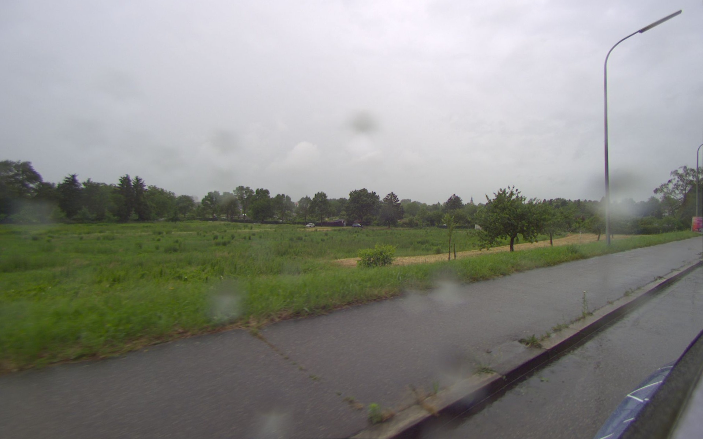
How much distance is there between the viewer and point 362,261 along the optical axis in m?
15.1

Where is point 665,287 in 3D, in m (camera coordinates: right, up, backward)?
(6.79, -1.48, -7.76)

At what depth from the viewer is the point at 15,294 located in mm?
16811

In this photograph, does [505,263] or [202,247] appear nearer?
[505,263]

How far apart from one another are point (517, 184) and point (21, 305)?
3648cm

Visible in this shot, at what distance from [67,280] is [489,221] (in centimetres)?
3249

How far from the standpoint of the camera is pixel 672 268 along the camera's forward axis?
9.70 metres

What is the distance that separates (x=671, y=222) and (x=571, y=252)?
297 feet

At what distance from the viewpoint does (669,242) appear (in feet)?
62.1

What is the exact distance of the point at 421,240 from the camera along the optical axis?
57332 millimetres

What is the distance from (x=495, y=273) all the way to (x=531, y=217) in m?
29.3

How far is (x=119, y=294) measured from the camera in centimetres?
1672

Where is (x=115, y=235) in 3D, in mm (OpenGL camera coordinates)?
(-41740, -3431, -65616)

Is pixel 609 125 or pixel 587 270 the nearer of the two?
pixel 587 270

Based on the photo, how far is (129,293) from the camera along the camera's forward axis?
16.7m

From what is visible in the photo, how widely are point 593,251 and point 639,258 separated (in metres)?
1.19

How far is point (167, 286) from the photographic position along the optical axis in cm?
1805

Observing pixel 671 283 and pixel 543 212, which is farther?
pixel 543 212

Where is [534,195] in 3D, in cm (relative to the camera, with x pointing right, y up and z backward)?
(1780, 179, -3446)

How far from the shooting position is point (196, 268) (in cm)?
2430

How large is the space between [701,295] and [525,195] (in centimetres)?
3102

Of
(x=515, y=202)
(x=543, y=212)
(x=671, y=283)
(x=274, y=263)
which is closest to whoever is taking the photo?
(x=671, y=283)

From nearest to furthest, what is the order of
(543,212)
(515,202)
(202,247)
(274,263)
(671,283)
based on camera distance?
(671,283)
(274,263)
(543,212)
(515,202)
(202,247)
